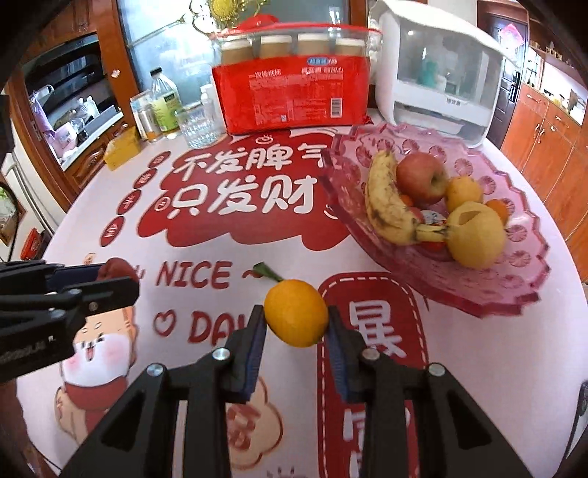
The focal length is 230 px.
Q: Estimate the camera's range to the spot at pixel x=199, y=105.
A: 41.3 cm
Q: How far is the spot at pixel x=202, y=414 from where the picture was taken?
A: 4.9 cm
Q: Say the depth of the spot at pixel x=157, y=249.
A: 24.5 cm
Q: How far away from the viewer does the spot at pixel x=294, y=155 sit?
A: 33.5 cm
